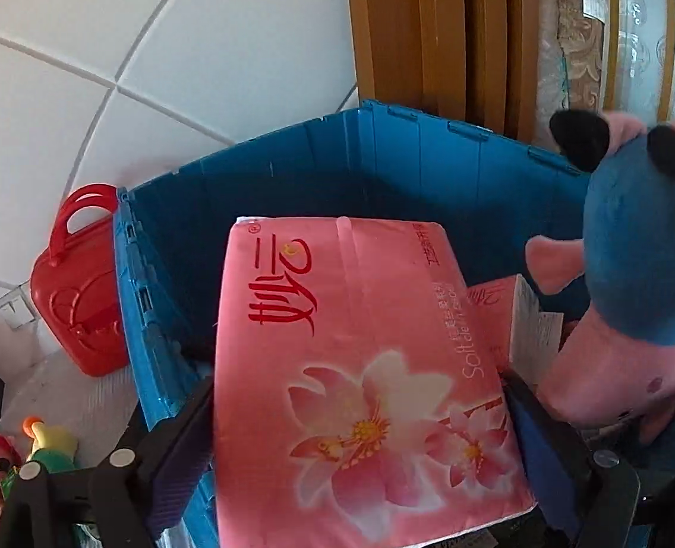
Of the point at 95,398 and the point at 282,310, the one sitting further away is the point at 95,398.
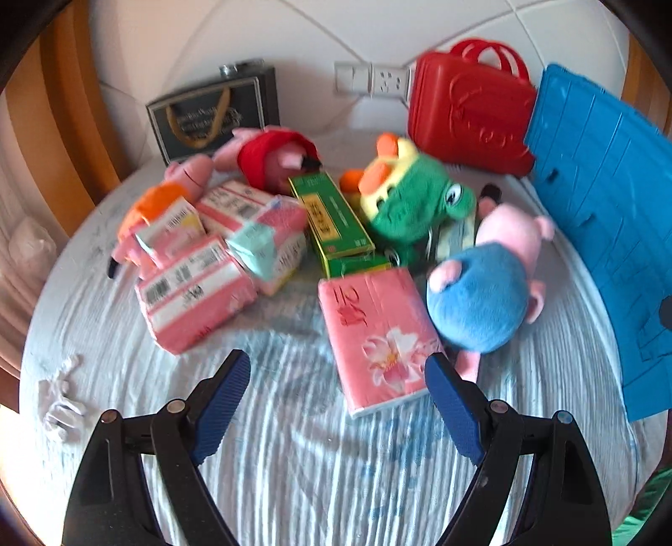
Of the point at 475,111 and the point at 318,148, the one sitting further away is the point at 318,148.
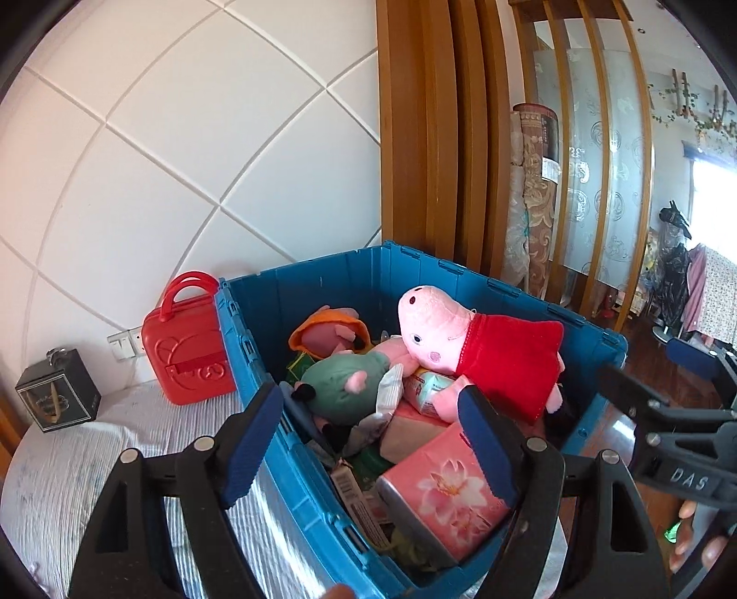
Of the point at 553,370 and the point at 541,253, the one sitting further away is the point at 541,253.
